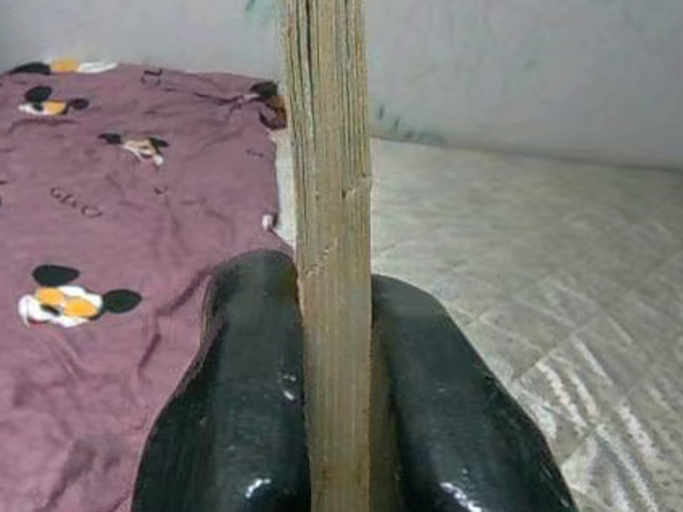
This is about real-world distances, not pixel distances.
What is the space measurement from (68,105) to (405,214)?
67.5cm

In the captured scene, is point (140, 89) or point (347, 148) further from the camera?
point (140, 89)

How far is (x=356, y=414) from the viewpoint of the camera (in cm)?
7.4

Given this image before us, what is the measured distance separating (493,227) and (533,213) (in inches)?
5.35

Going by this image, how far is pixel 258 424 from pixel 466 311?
837mm

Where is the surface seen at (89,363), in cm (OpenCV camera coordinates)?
(-25.4, 10.7, 63.7)

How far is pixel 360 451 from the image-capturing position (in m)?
0.074

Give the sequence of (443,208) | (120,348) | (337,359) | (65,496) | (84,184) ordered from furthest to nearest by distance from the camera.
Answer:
(443,208), (84,184), (120,348), (65,496), (337,359)

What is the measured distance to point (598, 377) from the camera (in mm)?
798

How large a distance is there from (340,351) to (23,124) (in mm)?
1213

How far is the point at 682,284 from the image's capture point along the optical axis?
106.5cm

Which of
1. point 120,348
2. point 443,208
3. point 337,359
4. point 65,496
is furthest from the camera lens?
point 443,208

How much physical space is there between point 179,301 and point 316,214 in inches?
27.72

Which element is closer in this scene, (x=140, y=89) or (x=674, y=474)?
(x=674, y=474)

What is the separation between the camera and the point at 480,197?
126.2cm

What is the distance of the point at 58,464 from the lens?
428 millimetres

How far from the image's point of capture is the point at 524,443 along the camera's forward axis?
0.064 meters

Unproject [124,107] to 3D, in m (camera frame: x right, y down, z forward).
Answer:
(-0.427, -0.294, 1.250)

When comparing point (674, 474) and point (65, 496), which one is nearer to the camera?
point (65, 496)

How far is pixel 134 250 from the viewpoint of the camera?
0.841 m

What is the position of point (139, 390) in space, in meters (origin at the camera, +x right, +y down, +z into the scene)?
(-0.193, 0.128, 0.611)

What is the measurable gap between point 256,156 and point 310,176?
115.4 centimetres

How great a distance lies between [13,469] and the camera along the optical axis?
50.6 cm
